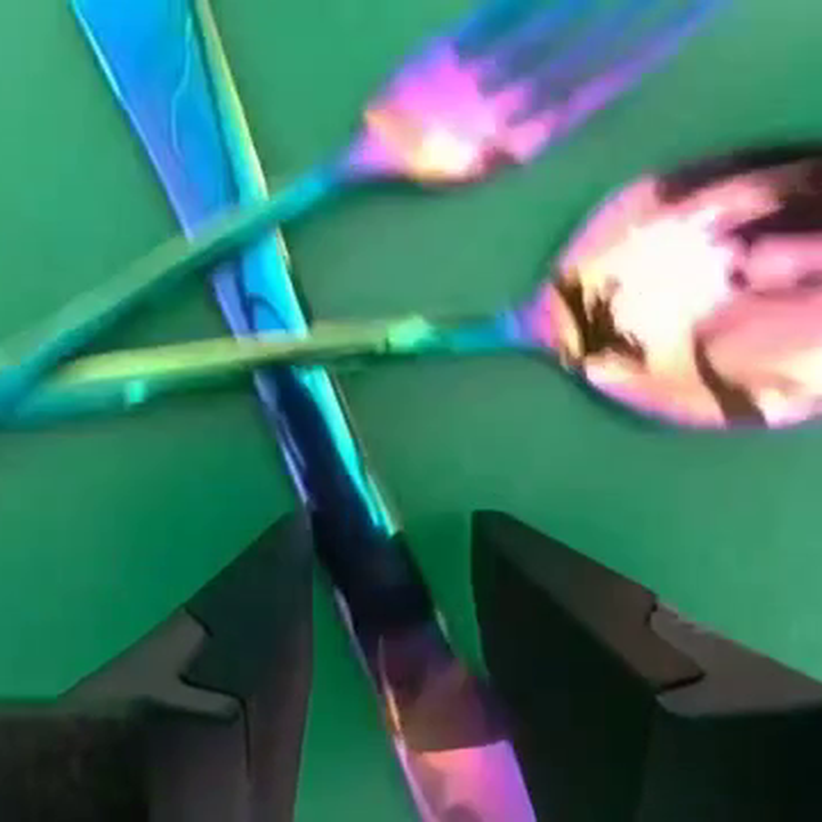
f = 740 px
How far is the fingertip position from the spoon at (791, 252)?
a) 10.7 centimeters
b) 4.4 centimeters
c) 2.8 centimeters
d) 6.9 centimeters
d
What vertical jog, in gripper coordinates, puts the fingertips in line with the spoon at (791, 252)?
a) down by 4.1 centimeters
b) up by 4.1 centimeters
b
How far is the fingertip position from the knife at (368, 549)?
0.6 centimeters
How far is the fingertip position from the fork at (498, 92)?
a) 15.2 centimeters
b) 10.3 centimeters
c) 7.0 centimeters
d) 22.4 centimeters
c
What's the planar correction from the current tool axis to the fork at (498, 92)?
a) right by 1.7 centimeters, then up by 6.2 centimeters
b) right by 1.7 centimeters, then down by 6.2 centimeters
a
